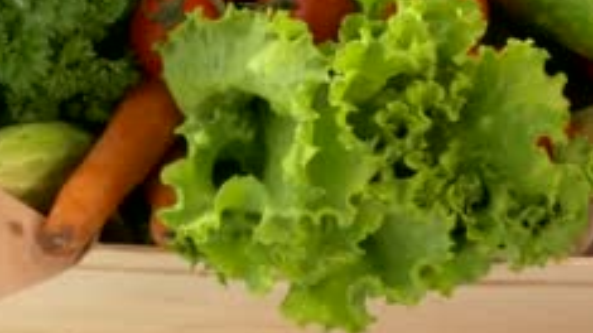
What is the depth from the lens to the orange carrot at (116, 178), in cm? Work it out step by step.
Edge pixels: (168, 92), (53, 254)
Physical size parallel to the image plane ≈ 11.5 cm
Size in pixels = √((168 − 53)² + (254 − 92)²) = 199 px
Focal length ≈ 1480 px
Distance = focal length × physical size ÷ size in pixels = 1480 × 11.5 ÷ 199 = 85.5 cm
